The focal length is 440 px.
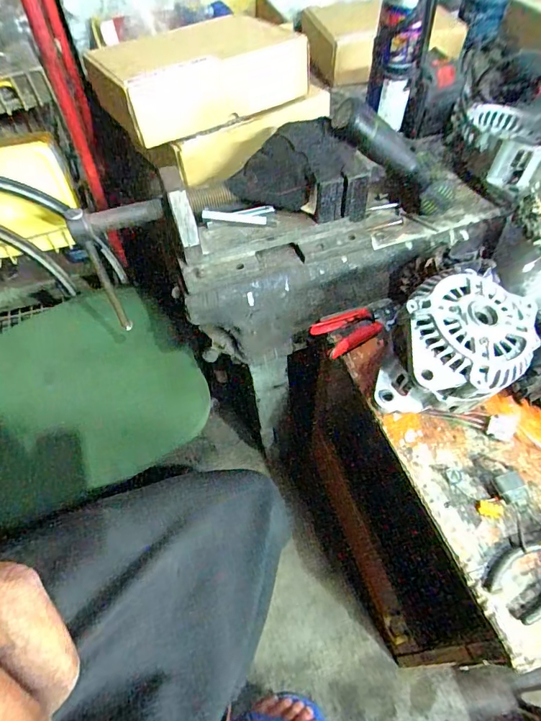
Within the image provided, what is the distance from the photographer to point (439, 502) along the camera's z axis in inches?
18.68

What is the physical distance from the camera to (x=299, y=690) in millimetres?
776

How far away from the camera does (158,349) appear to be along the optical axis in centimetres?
80.4

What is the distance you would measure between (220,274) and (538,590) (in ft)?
1.58

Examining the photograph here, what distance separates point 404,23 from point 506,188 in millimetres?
270

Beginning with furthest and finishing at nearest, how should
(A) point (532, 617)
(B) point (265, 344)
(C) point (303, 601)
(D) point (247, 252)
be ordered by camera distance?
(C) point (303, 601), (B) point (265, 344), (D) point (247, 252), (A) point (532, 617)

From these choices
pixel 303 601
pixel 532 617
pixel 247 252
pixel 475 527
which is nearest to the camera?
pixel 532 617

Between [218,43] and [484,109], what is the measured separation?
431 millimetres

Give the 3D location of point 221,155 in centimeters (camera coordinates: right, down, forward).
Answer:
(-7.3, -30.1, 65.1)

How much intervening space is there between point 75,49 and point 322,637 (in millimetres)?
1258

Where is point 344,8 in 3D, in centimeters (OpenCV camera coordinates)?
(16.2, -76.3, 96.1)

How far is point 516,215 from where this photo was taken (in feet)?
1.96

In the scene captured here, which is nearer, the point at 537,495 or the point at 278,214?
the point at 537,495

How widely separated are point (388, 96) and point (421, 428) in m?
0.52

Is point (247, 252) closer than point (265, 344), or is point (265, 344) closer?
point (247, 252)

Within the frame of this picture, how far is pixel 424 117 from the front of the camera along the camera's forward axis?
739 mm

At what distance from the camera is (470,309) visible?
452 millimetres

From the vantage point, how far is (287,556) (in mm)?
895

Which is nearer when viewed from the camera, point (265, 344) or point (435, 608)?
point (265, 344)

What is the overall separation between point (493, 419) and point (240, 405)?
658 millimetres

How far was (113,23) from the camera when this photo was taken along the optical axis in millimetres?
825

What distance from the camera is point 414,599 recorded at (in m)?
0.78

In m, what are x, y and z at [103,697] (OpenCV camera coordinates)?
(-0.112, 0.225, 0.296)
